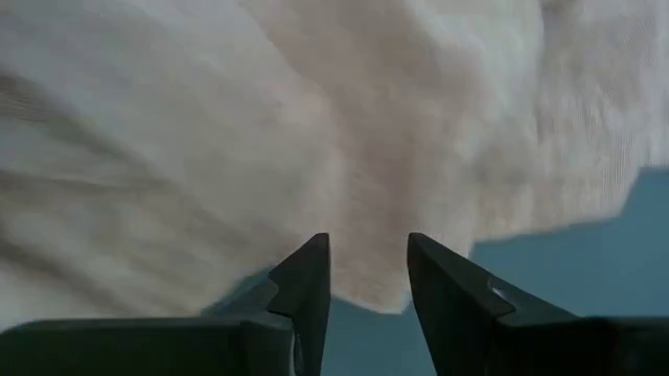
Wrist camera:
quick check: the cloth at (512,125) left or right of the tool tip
right

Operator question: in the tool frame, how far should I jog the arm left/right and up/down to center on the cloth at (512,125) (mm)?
88 to the right, then 26 up

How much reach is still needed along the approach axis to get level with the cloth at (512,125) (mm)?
94

